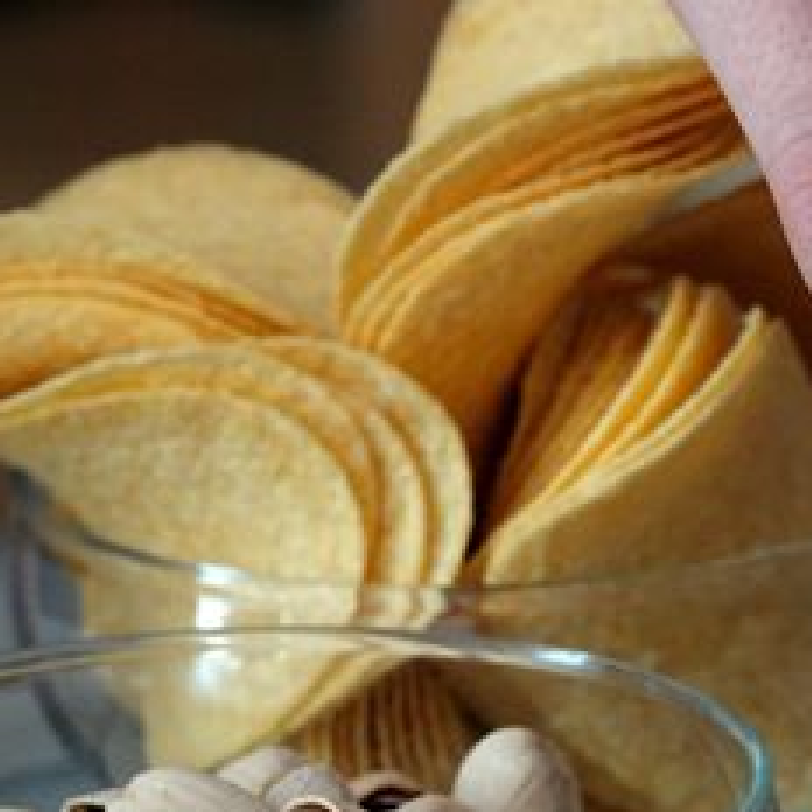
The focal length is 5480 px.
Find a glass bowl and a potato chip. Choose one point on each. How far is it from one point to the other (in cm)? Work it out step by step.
Glass bowl: pixel (684, 624), depth ≈ 66.1 cm
Potato chip: pixel (225, 218), depth ≈ 71.1 cm
Gap across the image ≈ 8.1 cm
Depth gap = 71.1 − 66.1 = 5.0 cm
Straight-line distance = √(gap across the image² + depth gap²) = √(8.1² + 5.0²) = 9.5 cm
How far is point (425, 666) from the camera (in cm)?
63.2
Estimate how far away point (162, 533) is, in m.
0.675
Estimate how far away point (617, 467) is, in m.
0.650
